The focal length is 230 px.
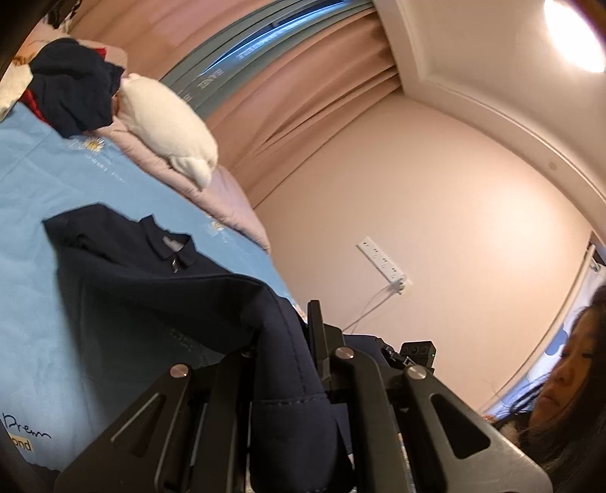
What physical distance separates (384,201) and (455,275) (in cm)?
65.3

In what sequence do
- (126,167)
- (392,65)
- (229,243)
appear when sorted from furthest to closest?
(392,65) → (229,243) → (126,167)

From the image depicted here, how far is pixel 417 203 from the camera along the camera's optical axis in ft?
4.40

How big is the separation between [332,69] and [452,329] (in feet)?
5.73

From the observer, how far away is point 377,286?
1338 millimetres

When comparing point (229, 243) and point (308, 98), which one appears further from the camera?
point (308, 98)

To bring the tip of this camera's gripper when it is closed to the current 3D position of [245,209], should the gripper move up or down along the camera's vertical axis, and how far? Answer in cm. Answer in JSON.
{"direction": "up", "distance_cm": 27.6}

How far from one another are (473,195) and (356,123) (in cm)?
108.8

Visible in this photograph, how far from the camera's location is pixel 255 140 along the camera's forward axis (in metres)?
1.45

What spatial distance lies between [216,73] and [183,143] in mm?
741

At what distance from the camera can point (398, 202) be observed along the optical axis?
1.40m

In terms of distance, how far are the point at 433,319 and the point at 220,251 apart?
3.771ft

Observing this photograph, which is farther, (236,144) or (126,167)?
(236,144)

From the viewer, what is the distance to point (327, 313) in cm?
142.4

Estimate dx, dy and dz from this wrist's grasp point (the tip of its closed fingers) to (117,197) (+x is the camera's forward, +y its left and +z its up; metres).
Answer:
(0.348, 0.508, 0.180)

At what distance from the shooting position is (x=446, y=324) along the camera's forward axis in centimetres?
108.0

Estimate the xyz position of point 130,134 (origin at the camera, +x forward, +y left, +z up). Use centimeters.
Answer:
(53.1, 55.6, 37.4)

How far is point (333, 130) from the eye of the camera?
5.290ft

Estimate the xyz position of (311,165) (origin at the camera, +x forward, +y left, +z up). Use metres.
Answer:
(1.789, -0.068, 0.678)

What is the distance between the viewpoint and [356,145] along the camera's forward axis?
164.8 cm

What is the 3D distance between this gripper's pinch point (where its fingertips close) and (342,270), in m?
1.36

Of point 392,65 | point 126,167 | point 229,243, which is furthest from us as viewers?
point 392,65

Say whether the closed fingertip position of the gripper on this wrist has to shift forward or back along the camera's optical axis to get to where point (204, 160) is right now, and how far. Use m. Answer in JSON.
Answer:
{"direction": "forward", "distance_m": 0.649}

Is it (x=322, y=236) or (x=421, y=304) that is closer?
(x=421, y=304)

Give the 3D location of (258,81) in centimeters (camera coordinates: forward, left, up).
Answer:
(112.0, 26.7, 101.0)

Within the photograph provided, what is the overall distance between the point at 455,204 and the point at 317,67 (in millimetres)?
1230

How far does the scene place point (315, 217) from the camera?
165.5 cm
